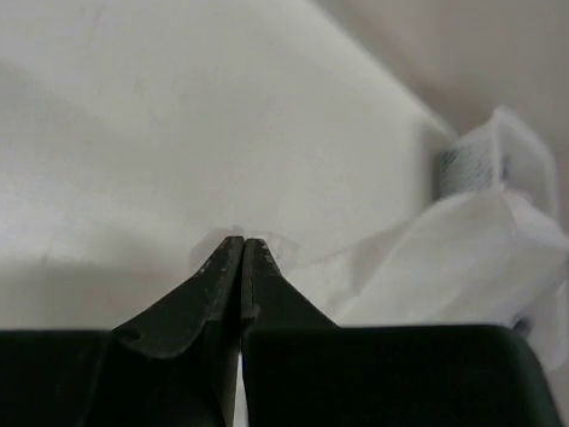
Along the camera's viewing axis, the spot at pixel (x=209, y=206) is 38.8 centimeters out.
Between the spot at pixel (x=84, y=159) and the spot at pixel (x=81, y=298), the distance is 9.4 centimeters.
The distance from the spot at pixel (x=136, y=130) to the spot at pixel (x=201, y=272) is 26.4 centimeters.
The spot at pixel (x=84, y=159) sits 31.5 centimeters from the camera.
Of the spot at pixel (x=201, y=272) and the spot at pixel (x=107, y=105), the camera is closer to the spot at pixel (x=201, y=272).
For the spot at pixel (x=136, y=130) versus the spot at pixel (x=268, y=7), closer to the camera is the spot at pixel (x=136, y=130).
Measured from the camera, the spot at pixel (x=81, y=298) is 30.5 centimeters away.
